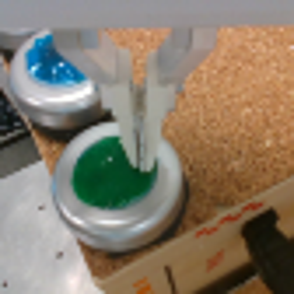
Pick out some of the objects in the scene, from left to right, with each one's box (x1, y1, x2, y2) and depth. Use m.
white metal plate: [0, 164, 102, 294], 0.638 m
blue push button: [24, 35, 88, 88], 0.211 m
wooden board: [32, 28, 294, 280], 0.228 m
green push button: [74, 136, 158, 210], 0.174 m
wooden board: [102, 178, 294, 294], 0.278 m

